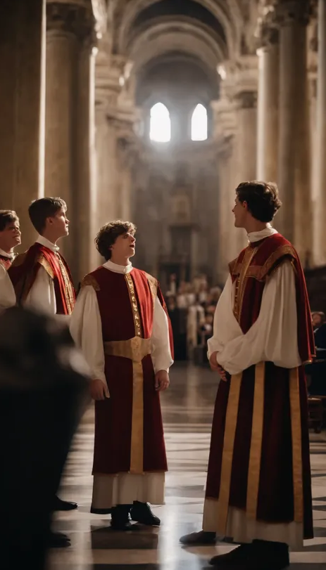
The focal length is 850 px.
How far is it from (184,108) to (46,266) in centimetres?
3985

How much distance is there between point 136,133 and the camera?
114 feet

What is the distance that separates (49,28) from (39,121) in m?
5.55

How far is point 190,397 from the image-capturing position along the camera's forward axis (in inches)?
505

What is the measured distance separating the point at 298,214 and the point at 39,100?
23.4 feet

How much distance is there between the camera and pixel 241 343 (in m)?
4.11

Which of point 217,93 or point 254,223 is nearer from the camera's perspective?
point 254,223

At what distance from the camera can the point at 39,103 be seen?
35.4 feet

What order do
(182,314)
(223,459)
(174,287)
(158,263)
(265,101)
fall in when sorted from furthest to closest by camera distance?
(158,263) > (174,287) > (182,314) > (265,101) > (223,459)

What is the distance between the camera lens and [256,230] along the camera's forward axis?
4343 millimetres

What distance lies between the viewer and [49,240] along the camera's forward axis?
5.37 meters

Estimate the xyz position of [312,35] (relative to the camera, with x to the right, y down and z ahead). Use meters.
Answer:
(3.58, -5.97, 20.33)

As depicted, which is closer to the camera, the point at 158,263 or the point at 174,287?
the point at 174,287

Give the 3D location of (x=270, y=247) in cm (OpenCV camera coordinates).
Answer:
(53, -19, 423)

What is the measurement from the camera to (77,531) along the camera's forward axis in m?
4.71

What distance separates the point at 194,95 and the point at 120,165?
12708 millimetres

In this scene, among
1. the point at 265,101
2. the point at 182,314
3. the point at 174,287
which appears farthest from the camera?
the point at 174,287

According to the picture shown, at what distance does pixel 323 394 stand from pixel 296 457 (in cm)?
600

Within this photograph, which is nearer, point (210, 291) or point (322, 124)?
point (322, 124)

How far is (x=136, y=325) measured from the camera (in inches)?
197

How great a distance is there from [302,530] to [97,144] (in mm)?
23335

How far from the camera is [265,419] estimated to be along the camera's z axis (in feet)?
13.4

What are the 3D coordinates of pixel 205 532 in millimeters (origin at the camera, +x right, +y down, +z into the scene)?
(221, 1294, 4443)
